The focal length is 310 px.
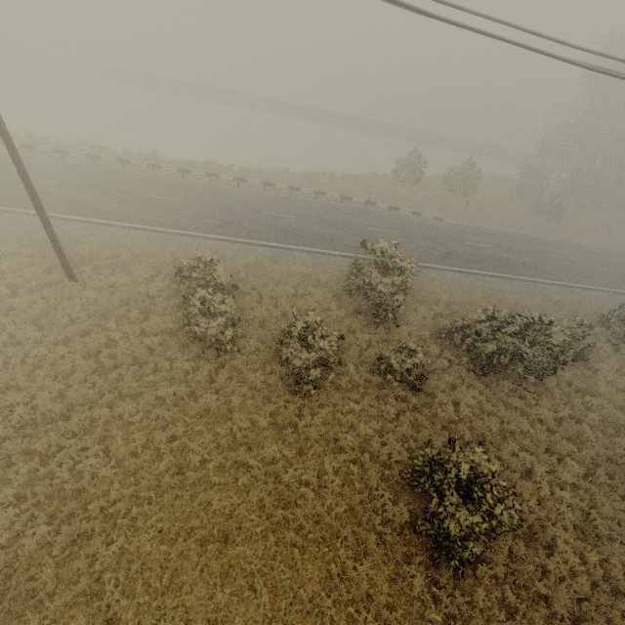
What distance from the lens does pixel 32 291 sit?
13297 millimetres

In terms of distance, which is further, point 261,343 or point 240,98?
point 240,98

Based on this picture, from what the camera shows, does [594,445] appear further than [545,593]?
Yes

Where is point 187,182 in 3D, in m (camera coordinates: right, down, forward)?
(-9.06, -9.49, 22.75)

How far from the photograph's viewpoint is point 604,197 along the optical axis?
105ft

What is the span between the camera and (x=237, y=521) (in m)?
8.45

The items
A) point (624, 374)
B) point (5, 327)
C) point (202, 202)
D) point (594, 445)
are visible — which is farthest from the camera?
point (202, 202)

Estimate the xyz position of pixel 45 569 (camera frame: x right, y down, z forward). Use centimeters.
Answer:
(-613, 590, 717)

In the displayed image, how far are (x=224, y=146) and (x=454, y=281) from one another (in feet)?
86.9

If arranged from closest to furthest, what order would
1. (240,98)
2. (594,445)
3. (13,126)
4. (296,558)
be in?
(296,558), (594,445), (13,126), (240,98)

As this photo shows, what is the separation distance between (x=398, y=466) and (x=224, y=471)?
5607 millimetres

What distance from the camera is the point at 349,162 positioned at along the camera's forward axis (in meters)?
35.0

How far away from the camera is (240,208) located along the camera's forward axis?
2097 cm

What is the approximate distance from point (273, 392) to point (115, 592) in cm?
651

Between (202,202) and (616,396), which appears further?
(202,202)

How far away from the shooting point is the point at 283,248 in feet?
61.3

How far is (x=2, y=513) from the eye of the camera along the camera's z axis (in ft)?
25.9

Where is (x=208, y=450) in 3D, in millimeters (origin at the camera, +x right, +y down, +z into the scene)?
(-3248, 4315, 9758)
